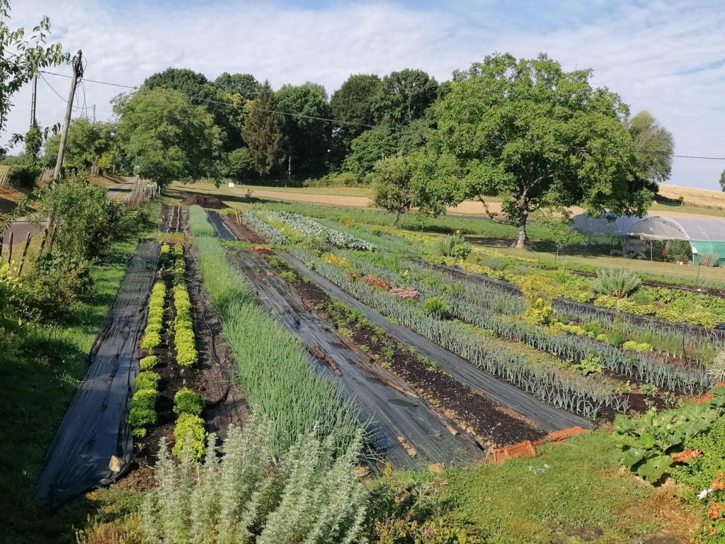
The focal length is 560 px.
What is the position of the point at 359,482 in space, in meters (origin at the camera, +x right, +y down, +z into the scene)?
(-0.02, 1.51, 3.99)

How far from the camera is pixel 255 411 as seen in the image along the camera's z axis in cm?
440

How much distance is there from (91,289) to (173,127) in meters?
29.5

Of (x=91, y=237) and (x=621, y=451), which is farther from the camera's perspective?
(x=91, y=237)

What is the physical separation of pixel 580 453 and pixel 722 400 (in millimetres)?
1806

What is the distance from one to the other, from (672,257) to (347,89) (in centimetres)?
5661

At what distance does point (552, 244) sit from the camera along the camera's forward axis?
3472cm

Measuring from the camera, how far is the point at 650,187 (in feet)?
202

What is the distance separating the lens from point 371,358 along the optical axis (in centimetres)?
987

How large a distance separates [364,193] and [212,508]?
6004 cm

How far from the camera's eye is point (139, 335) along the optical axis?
33.1ft

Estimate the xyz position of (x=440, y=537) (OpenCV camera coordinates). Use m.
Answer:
(0.60, 2.07, 4.33)

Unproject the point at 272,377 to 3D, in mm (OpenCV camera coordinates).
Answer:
(-1154, 1353, 7121)

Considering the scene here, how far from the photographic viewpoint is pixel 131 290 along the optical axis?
1329cm

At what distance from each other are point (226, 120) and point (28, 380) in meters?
65.0

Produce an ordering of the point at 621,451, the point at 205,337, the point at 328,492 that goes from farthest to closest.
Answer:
the point at 205,337
the point at 621,451
the point at 328,492

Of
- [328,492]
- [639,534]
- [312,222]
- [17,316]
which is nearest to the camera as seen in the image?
[328,492]

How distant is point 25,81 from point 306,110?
66485mm

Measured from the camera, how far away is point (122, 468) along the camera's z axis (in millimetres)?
5734

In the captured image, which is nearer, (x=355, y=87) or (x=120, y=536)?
(x=120, y=536)

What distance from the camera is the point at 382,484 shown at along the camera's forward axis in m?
4.85

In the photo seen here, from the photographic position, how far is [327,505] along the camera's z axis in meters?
3.79

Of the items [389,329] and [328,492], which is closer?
[328,492]
